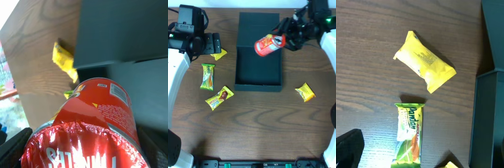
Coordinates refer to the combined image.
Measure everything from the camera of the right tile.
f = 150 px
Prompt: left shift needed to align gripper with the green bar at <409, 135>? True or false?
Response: true

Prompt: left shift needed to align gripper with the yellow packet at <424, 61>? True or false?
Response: true

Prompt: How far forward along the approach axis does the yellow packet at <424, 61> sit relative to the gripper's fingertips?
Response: around 0.192 m

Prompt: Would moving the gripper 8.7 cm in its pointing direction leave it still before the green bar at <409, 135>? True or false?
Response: true

